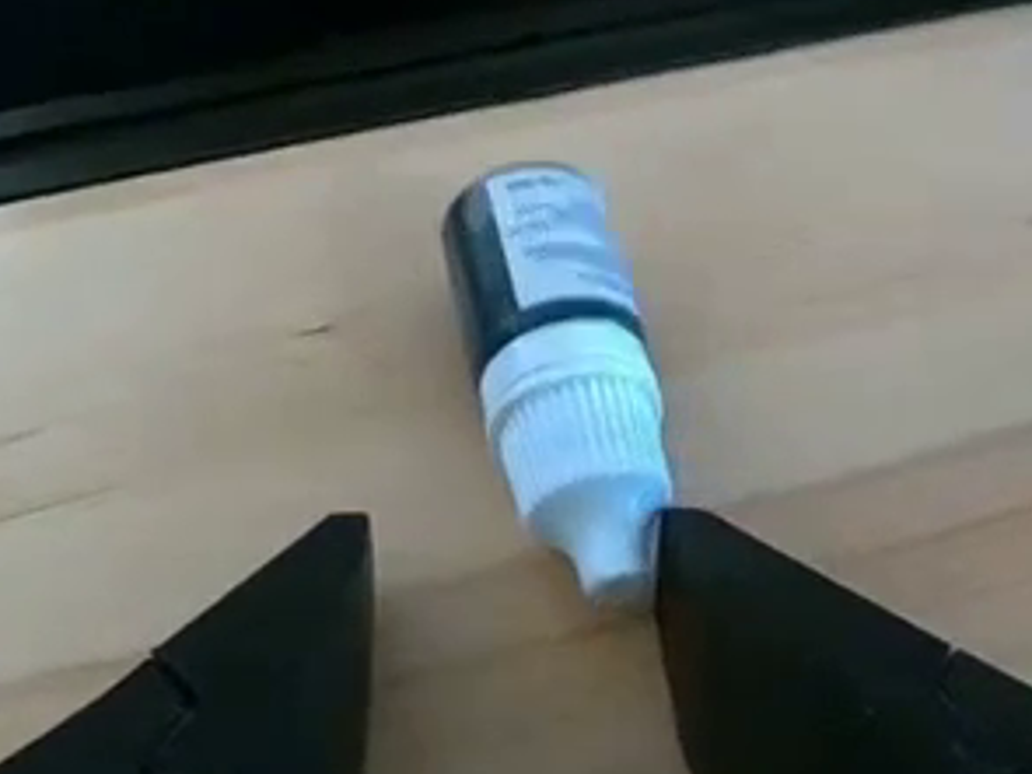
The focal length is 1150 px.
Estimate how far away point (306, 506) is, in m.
0.120
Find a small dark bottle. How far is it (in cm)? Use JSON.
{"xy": [547, 369], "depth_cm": 11.0}
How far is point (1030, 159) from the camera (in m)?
0.151
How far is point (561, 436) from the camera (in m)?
0.107
